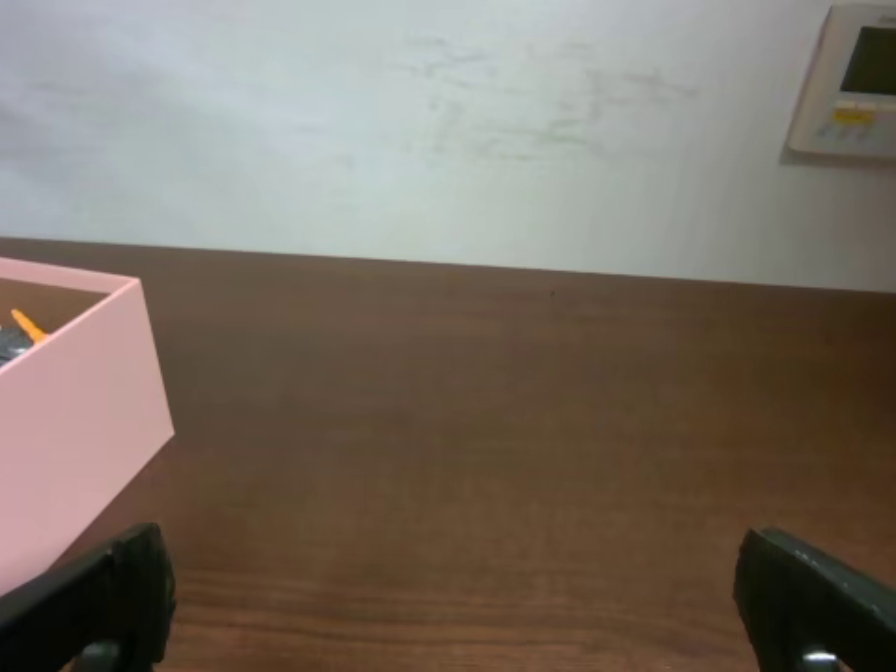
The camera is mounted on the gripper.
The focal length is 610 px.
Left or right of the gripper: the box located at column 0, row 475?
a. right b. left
b
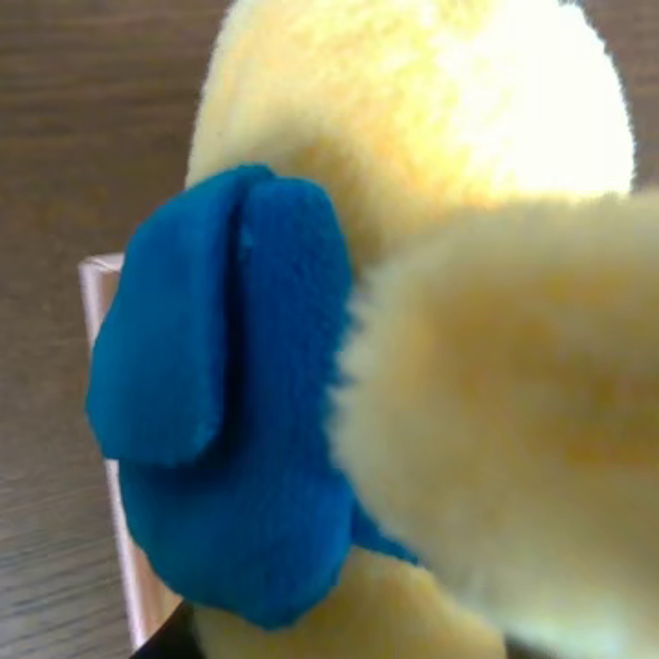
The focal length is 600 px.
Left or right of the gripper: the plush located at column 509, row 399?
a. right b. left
a
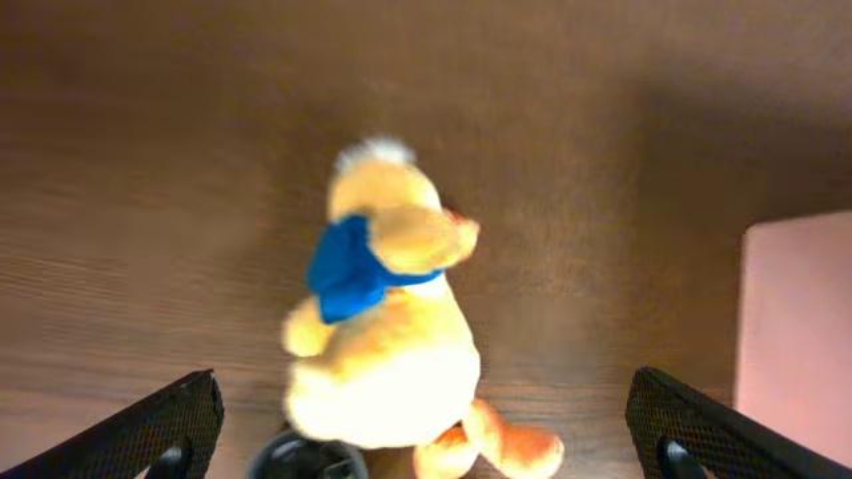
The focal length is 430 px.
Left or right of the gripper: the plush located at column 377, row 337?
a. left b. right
a
